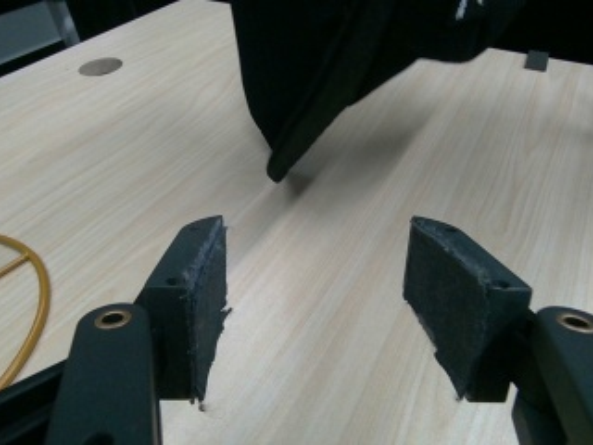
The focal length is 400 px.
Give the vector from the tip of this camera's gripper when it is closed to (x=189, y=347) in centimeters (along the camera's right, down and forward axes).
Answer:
(-2.5, 1.6, -4.0)

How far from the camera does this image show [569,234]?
269mm

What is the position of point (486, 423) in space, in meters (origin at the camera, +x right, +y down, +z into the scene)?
(0.087, 0.092, 0.186)

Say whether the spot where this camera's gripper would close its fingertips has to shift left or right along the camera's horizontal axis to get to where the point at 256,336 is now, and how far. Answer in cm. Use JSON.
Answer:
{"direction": "left", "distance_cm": 2.7}

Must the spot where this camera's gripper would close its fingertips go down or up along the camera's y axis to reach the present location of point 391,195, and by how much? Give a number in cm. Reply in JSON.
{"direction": "up", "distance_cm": 2.7}

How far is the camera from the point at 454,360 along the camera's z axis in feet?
0.270

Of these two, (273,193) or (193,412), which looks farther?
(273,193)

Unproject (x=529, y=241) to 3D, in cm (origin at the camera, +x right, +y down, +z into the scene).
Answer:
(15.0, 1.3, 26.5)

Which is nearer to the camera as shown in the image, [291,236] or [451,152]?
[291,236]

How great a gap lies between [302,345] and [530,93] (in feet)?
1.155

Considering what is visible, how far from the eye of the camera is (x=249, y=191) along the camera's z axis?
29.8 centimetres

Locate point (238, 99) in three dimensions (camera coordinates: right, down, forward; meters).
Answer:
(-0.058, -0.122, 0.395)

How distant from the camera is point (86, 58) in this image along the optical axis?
472 mm

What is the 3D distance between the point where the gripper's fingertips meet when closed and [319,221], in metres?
0.163

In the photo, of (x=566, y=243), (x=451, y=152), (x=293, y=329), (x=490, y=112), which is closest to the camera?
(x=293, y=329)

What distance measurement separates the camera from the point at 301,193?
297 millimetres

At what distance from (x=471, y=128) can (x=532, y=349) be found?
0.326 metres

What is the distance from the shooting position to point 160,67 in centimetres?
44.9

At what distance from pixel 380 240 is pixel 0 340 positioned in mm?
229

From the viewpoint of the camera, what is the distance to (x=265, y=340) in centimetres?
21.4

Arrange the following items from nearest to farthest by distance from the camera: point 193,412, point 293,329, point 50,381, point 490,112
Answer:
point 50,381 < point 193,412 < point 293,329 < point 490,112

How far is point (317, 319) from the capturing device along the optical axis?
0.734 feet

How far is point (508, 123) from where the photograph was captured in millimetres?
365

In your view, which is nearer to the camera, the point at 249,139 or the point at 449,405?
the point at 449,405

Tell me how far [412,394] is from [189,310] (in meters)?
0.159

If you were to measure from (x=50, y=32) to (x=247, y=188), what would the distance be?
1.813 meters

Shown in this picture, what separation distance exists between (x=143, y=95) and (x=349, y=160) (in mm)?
227
